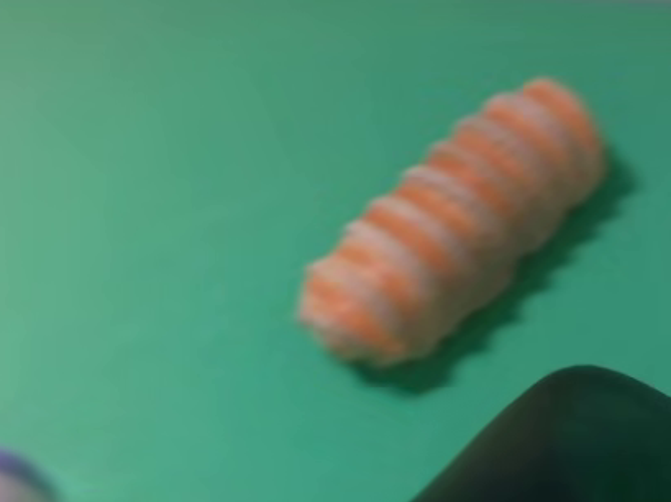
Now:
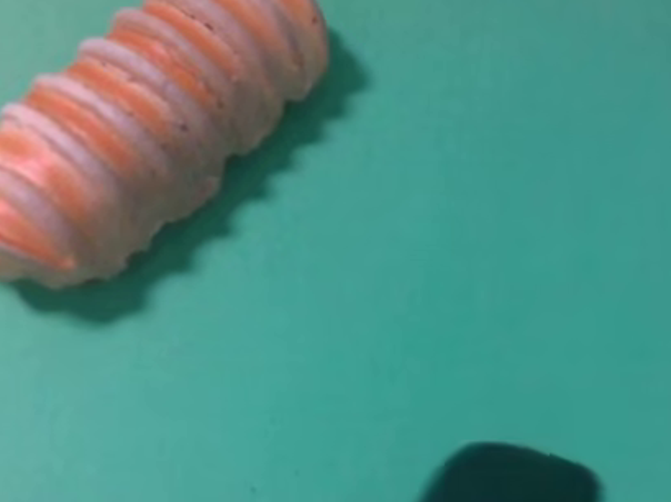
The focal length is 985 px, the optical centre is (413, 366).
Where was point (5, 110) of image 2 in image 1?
[347, 228]
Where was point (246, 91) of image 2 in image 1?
[536, 202]
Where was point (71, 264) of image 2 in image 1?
[398, 347]
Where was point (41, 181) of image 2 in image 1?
[378, 282]
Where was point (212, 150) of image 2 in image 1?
[507, 251]
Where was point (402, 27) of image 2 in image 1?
[668, 135]
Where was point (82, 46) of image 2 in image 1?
[407, 173]
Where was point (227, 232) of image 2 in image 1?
[515, 319]
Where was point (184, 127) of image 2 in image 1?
[486, 234]
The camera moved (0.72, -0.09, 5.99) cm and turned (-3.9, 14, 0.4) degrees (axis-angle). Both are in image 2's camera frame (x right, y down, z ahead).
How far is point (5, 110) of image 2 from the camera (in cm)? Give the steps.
In image 1: (347, 228)
Lens distortion: small
Without the rotation = (347, 228) rotated by (3.9, -14, -0.4) degrees = (92, 151)
Disparity in x = 92 − 5 = 87 px
Pixels from centre = 92 − 413 = -321 px
Depth = (focal length × move right − pixels from centre × move ahead) / disparity = (985 × 0.72 − (-321) × 5.99) / 87 = (709.2 − (-1922.79)) / 87 = 2631.99 / 87 = 30.3 cm
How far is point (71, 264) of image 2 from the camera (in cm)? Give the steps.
In image 1: (398, 347)
Lens distortion: small
Without the rotation = (398, 347) rotated by (3.9, -14, -0.4) degrees = (150, 279)
Disparity in x = 150 − 71 = 79 px
Pixels from centre = 150 − 413 = -263 px
Depth = (focal length × move right − pixels from centre × move ahead) / disparity = (985 × 0.72 − (-263) × 5.99) / 79 = (709.2 − (-1575.37)) / 79 = 2284.57 / 79 = 28.9 cm
